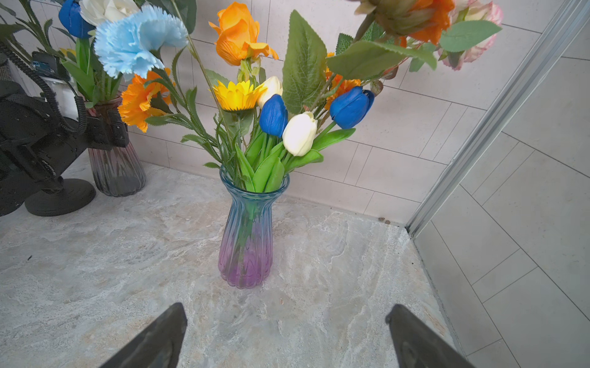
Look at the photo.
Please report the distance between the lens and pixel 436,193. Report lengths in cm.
Roughly 56.3 centimeters from the viewpoint.

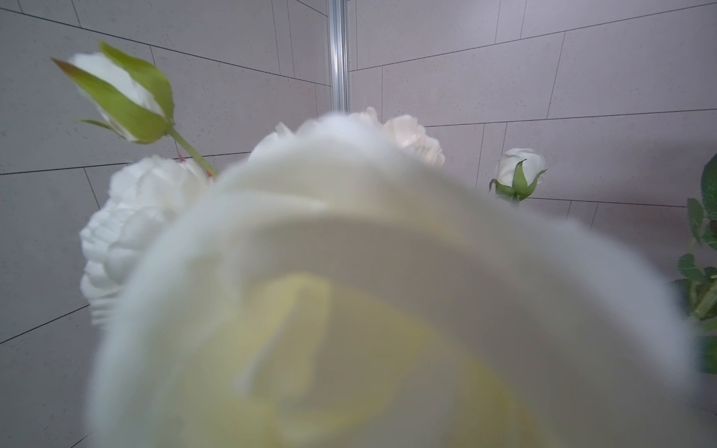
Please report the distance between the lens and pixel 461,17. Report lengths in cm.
Roughly 50.9 centimeters from the viewpoint.

